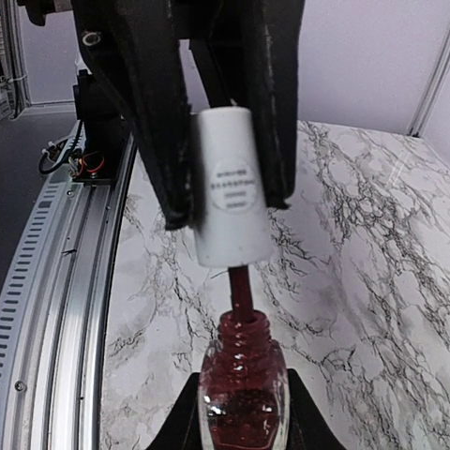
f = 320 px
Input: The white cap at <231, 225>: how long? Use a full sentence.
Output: Lengthwise, the white cap at <231, 225> comes in at around 2.9 cm.
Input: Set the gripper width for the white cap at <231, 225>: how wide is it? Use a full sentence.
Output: The physical width of the white cap at <231, 225> comes out to 1.2 cm.
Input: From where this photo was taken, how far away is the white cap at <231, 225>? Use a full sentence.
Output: The z-distance from the camera to the white cap at <231, 225> is 5.9 cm.
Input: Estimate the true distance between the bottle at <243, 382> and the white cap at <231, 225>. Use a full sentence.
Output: The vector from the bottle at <243, 382> to the white cap at <231, 225> has a length of 3.4 cm.
